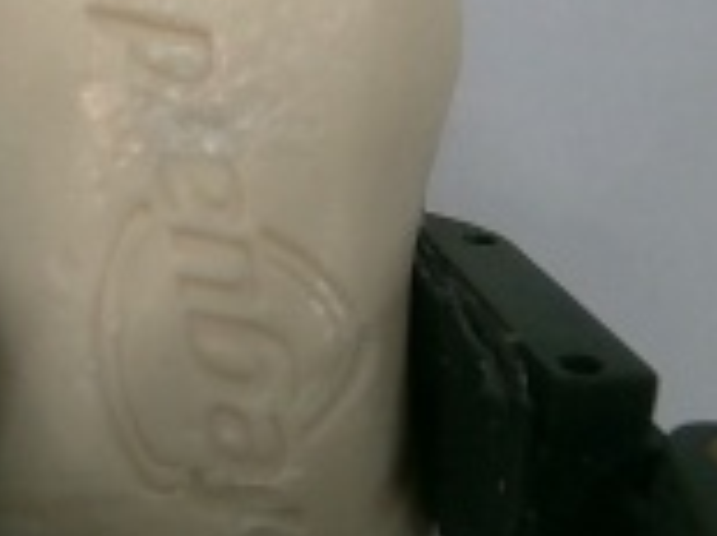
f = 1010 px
### From this vantage point, how far off is point (649, 353)? No need to be exact. Tell me briefly.
13 cm.

### From this vantage point, how far off is point (113, 67)? No need to be exact. Tell me briefly.
7 cm.

### From this vantage point, how far off is point (289, 311)? No need to be exact. Tell me briefly.
8 cm.

### From this vantage point, how far off is point (34, 187)? No need to be exact. Tell me briefly.
7 cm.

### From this vantage point, how far off is point (330, 39)? No need to be exact. Tell me briefly.
8 cm.

